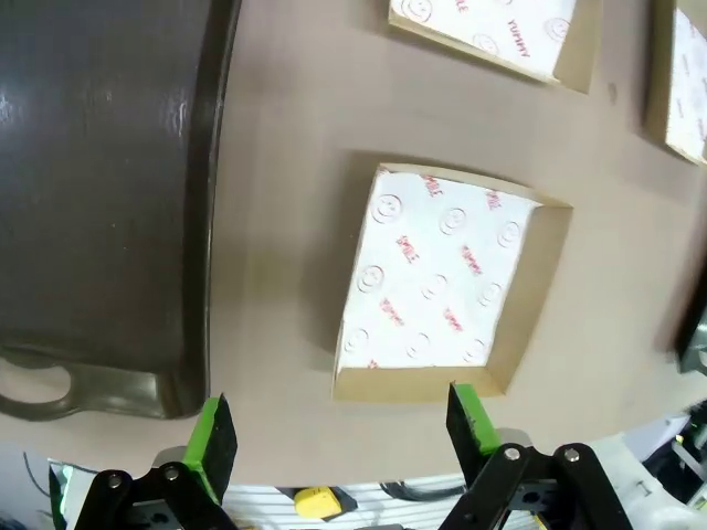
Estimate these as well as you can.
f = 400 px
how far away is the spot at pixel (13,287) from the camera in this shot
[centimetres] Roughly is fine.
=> about 19 cm
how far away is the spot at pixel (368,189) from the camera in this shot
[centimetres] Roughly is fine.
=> about 22 cm
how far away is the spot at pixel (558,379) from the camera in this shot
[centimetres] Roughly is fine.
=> about 32 cm
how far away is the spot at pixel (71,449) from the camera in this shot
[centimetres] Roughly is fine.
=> about 24 cm
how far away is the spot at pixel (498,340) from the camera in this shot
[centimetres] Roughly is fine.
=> about 28 cm
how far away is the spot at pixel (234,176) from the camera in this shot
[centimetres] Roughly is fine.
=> about 20 cm
